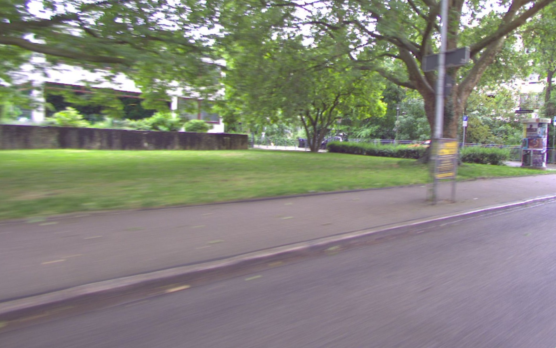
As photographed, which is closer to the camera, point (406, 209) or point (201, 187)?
point (406, 209)

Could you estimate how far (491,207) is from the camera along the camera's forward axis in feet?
29.4

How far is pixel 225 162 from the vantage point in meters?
16.8

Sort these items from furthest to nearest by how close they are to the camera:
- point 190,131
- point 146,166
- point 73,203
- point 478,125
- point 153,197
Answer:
point 478,125
point 190,131
point 146,166
point 153,197
point 73,203

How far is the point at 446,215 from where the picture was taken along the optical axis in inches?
307

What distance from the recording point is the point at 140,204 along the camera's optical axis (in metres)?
7.37

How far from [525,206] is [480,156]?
678 inches

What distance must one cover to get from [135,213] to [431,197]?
6.86m

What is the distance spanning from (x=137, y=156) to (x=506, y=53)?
74.7ft

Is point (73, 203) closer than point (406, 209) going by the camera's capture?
Yes

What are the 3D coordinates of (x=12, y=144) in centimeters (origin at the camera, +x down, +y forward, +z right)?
(-153, 2152, -1363)

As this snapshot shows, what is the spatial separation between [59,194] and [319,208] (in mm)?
4876

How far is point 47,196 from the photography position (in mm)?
7411

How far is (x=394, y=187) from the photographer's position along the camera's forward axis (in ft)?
37.0

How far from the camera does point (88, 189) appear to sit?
8.41 m

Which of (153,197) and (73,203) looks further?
(153,197)

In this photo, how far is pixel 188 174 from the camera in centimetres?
1179

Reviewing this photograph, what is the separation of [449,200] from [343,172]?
15.7ft

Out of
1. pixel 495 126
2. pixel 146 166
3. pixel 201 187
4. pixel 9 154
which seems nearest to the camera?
pixel 201 187

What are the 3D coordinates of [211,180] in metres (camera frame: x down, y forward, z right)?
(0.16, 10.46, -1.72)

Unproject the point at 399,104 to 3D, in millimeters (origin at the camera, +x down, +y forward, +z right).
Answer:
(-6754, 38586, 12301)

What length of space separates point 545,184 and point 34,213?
1527cm

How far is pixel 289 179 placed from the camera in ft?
36.3
